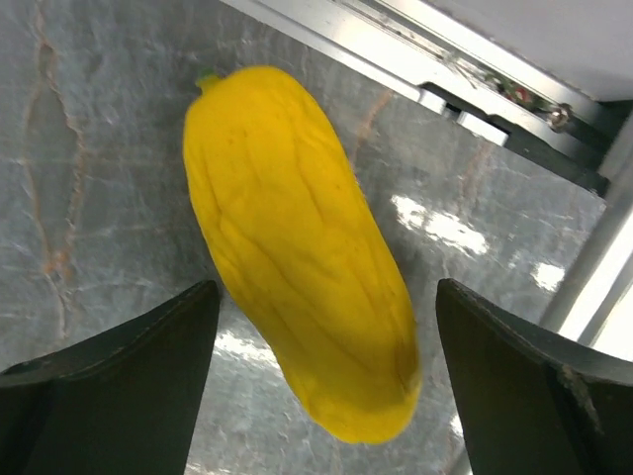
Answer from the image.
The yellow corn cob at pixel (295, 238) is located 45 mm from the end effector's fingertips.
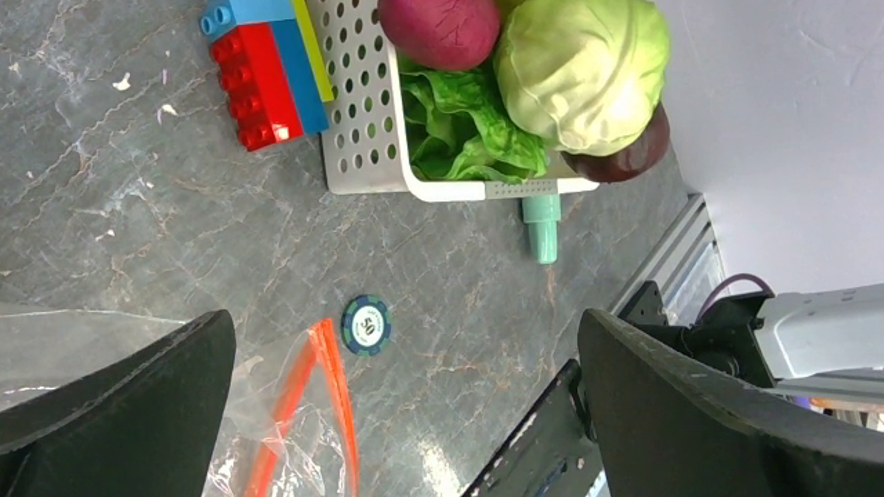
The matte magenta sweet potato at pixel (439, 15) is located 178 mm from the end effector's fingertips.
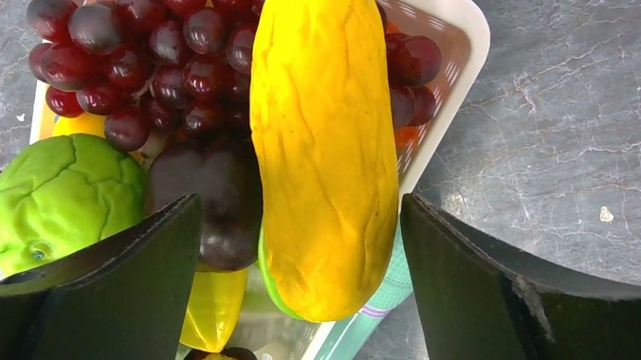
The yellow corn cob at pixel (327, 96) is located 43 mm from the end effector's fingertips.
